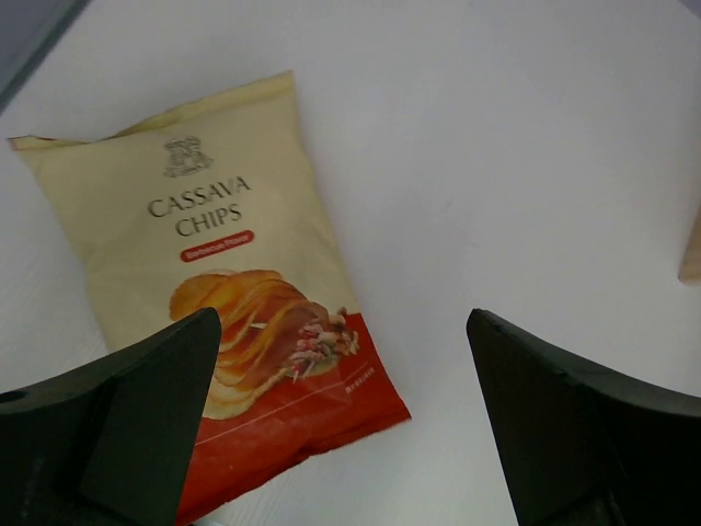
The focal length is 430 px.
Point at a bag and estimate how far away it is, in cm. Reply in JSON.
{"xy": [191, 210], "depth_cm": 28.2}
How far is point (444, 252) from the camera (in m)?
0.386
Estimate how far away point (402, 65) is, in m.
0.397
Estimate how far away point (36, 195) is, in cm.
30.3
